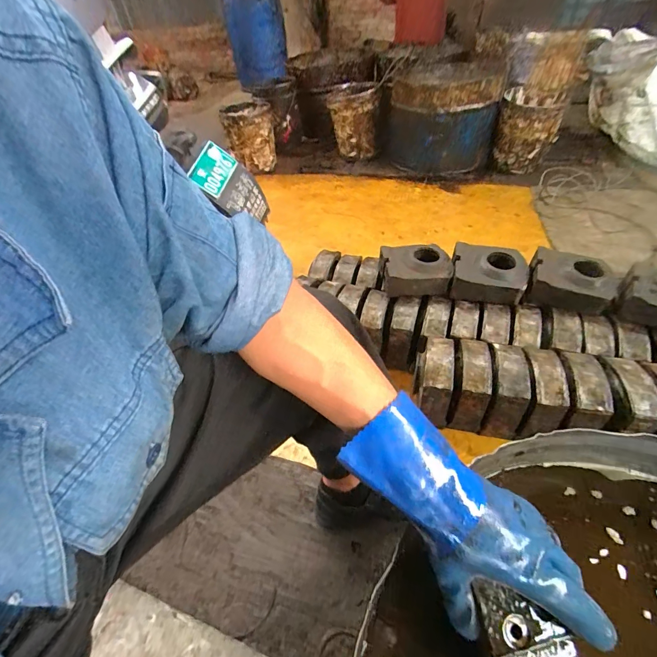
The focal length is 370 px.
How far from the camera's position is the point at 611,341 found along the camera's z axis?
0.861 metres

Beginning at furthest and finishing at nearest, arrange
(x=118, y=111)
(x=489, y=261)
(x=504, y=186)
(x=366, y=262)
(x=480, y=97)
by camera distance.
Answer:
(x=504, y=186) → (x=480, y=97) → (x=366, y=262) → (x=489, y=261) → (x=118, y=111)

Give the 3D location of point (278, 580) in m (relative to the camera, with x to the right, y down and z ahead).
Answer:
(-0.094, 0.473, 0.687)

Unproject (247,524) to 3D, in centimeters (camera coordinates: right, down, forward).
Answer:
(-16.9, 41.2, 76.6)

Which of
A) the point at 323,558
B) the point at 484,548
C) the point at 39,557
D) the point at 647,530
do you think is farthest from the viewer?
the point at 323,558

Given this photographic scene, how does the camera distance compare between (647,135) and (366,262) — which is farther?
(647,135)

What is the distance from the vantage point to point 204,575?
2.296 ft

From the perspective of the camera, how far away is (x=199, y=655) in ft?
2.007

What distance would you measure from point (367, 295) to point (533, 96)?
1.696 metres

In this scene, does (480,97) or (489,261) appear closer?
(489,261)

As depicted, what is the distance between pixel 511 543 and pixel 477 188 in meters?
1.998

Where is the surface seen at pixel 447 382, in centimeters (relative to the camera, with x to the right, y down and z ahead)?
(26.7, 12.0, 81.9)

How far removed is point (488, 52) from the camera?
2111 millimetres

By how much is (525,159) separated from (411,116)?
670 millimetres

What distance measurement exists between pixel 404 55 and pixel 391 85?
16.3 centimetres

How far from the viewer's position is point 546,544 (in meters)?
0.306

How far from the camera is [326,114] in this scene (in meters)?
2.319

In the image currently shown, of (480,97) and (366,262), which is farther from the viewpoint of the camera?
(480,97)

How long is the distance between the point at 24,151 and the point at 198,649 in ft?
2.526

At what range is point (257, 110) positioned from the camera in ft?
7.908

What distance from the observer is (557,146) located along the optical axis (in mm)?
2186

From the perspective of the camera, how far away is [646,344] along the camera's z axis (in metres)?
0.838

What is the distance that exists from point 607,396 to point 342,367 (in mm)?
709
